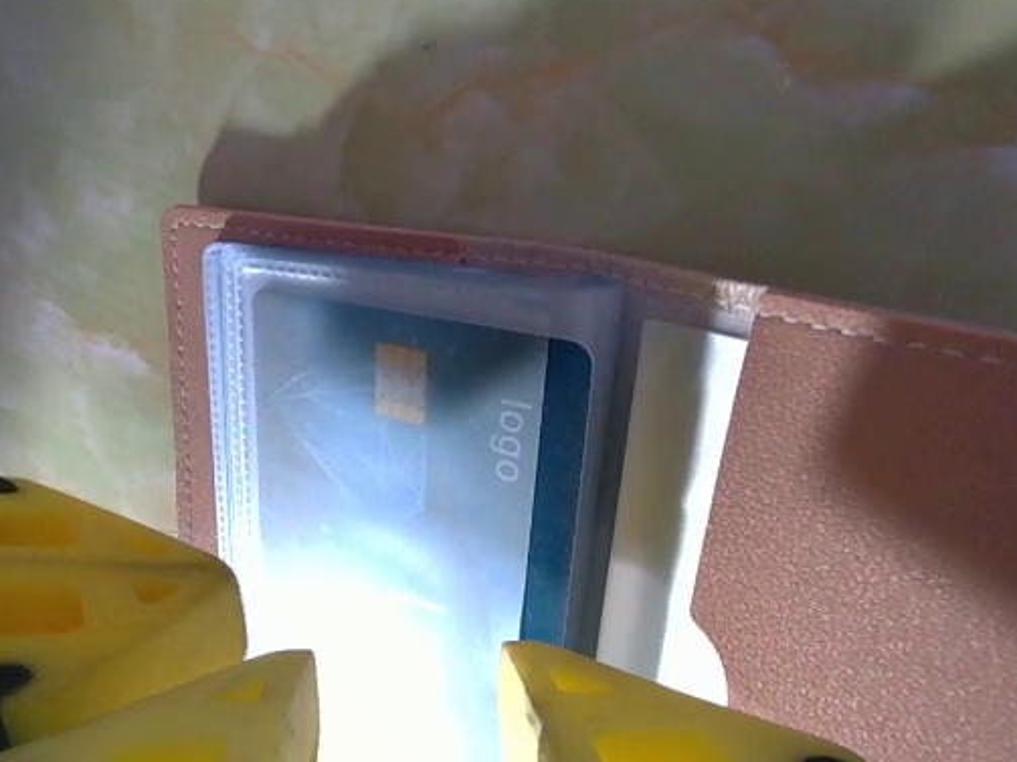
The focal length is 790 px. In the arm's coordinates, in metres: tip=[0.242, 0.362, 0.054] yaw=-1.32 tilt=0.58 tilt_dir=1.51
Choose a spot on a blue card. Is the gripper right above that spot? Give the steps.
Blue card: at (411, 435)
Spot straight below the gripper: (492, 593)
Error right in the picture ≈ -0.012 m
Error up in the picture ≈ 0.022 m
Picture right, in the arm's axes = (cos(yaw), sin(yaw)) = (cos(-1.32), sin(-1.32)) = (0.248, -0.969)
Picture up, in the arm's axes = (-sin(yaw), cos(yaw)) = (0.969, 0.248)
Move = error right × picture right + error up × picture up = -0.012 × (0.248, -0.969) + 0.022 × (0.969, 0.248) = (0.018, 0.017) m
New position = tip + move = (0.242, 0.362) + (0.018, 0.017) = (0.260, 0.379) m
Length of the move = √(0.018² + 0.017²) = 0.025 m
Lined up (within 0.02 m)? 0.025 ≥ 0.02, so no
